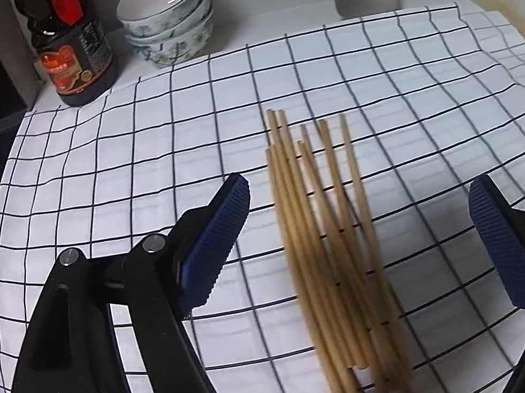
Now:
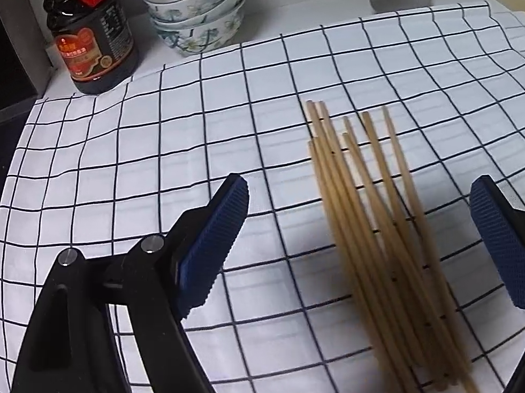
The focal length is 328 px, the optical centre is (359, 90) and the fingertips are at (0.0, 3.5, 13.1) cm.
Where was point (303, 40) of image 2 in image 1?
[267, 50]
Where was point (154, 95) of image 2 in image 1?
[129, 107]
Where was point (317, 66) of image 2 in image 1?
[279, 75]
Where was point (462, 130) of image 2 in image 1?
[419, 135]
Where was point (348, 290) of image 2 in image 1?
[294, 292]
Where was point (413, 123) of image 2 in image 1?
[369, 129]
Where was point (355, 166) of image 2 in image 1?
[307, 173]
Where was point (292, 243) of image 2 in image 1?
[245, 246]
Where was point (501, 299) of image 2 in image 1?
[454, 304]
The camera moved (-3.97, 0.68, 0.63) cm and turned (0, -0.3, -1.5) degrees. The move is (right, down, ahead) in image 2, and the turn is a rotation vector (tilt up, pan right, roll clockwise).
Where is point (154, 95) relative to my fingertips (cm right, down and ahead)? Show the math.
Match in image 1: (129, 107)
Lens distortion: too large to triangulate
Depth ≈ 29.2 cm
Right of the camera ≈ -21.2 cm
Down from the camera ≈ 0.5 cm
From the fingertips = (right, down, depth) − fingertips = (-21.2, 0.5, 29.2) − (0.0, 3.5, 13.1) = (-21.2, -3.0, 16.1) cm
Between the fingers? no
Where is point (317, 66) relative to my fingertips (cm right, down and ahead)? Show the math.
Match in image 1: (279, 75)
Lens distortion: small
Without the rotation = (279, 75) rotated by (0, 0.3, 1.5) degrees = (281, 73)
Shift in x = 281 − 317 = -36 px
Pixels from centre = 281 − 359 = -78 px
Depth = (focal length × move right − pixels from centre × move ahead) / shift = (328 × (-3.97) − (-78) × 0.63) / (-36) = (-1302.16 − (-49.14)) / (-36) = -1253.02 / (-36) = 34.8 cm
Right of the camera = (x − centre x) × depth / focal length = (317 − 359) × 34.8 / 328 = -4.5 cm
Down from the camera = (y − centre y) × depth / focal length = (66 − 90) × 34.8 / 328 = -2.5 cm
From the fingertips = (right, down, depth) − fingertips = (-4.5, -2.5, 34.8) − (0.0, 3.5, 13.1) = (-4.5, -6.0, 21.7) cm
Between the fingers? no
